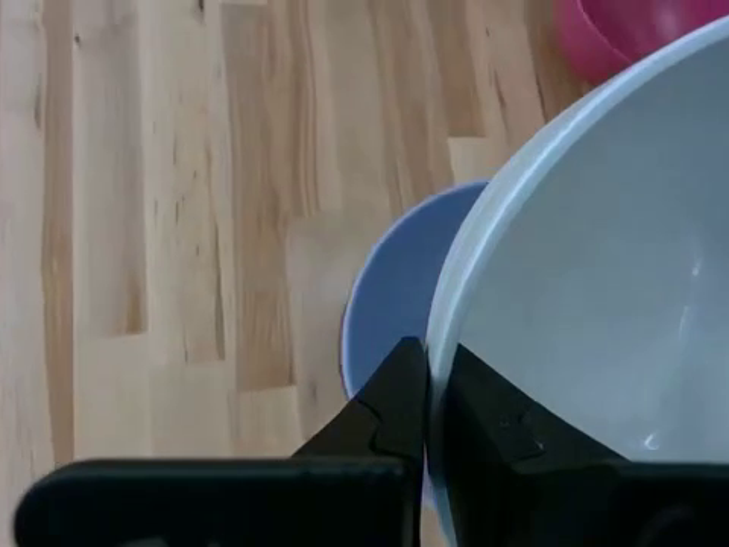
Prompt: How much distance separates the camera from the point at (146, 104)? Say it as you would aloud.
Response: Fourteen inches

Prompt: Of the point at (105, 40) and the point at (643, 373), which is a longer way from the camera?
Response: The point at (105, 40)

Prompt: What's the straight distance from the point at (120, 131) over to the point at (289, 189)? Say it as you would aloud.
Response: Five inches

Prompt: Guess how far the point at (120, 131) is from the lens. Say it as you would aloud.
Response: Fourteen inches

Prompt: distance camera the point at (164, 263)
Say it as you would aloud.
Response: Thirteen inches

Prompt: I want to know how far the point at (289, 189) is from the camera. Say it as you would aloud.
Response: Fourteen inches

Prompt: Estimate depth: the point at (208, 140). Say it as you would aloud.
Response: Fourteen inches

